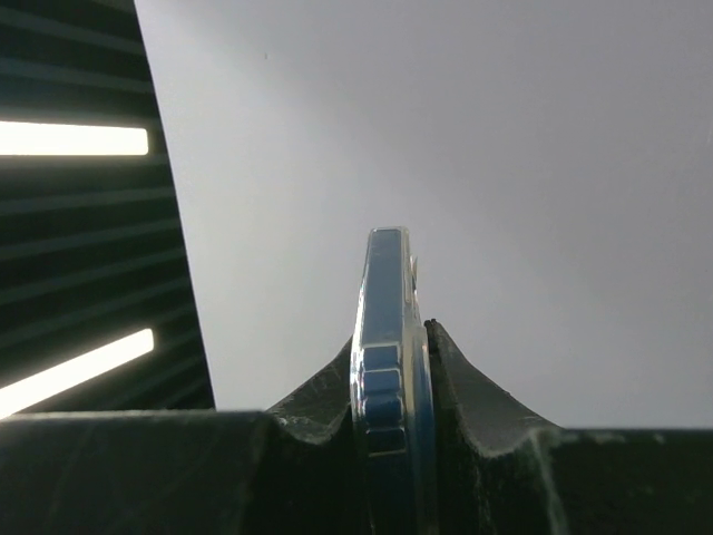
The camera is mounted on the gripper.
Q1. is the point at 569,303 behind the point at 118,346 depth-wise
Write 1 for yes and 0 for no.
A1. 0

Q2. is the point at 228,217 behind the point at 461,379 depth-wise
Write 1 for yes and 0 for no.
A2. 1

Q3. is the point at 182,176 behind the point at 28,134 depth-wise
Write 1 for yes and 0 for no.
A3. 0

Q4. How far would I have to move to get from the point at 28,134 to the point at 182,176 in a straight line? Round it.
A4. About 59 inches

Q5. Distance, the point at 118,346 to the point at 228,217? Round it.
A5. About 65 inches

